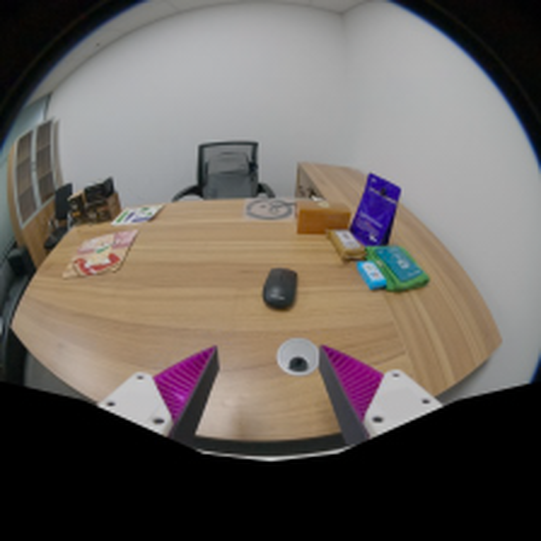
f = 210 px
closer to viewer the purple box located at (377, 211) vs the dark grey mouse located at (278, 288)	dark grey mouse
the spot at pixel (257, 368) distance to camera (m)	0.30
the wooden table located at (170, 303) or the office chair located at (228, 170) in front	wooden table
